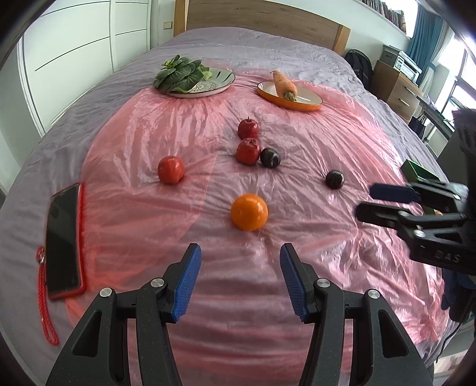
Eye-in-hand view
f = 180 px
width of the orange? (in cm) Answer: Roughly 3.7 cm.
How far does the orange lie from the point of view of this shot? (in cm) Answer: Roughly 17.4 cm.
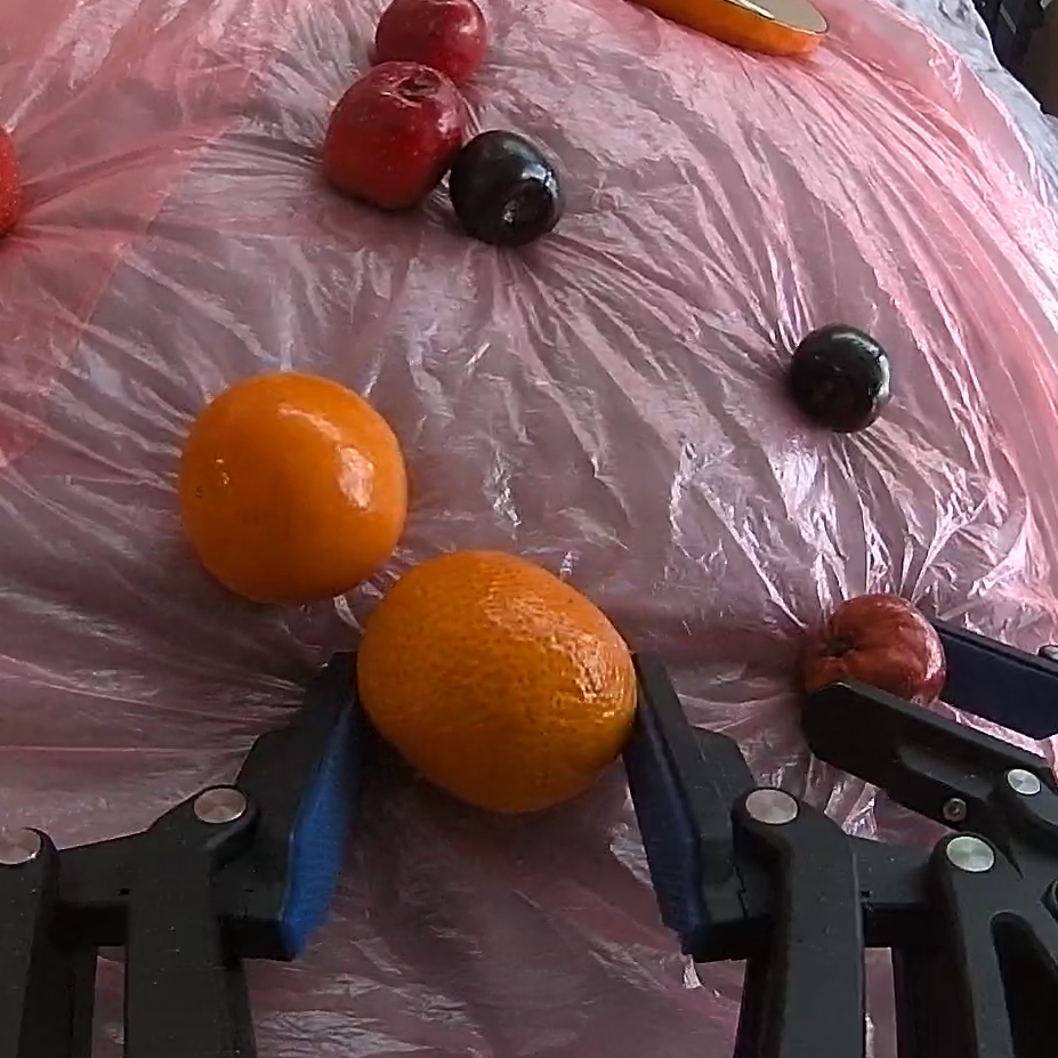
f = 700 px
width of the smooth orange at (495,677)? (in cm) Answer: Roughly 4.1 cm.
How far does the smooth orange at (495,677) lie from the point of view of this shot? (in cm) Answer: Roughly 9.0 cm.
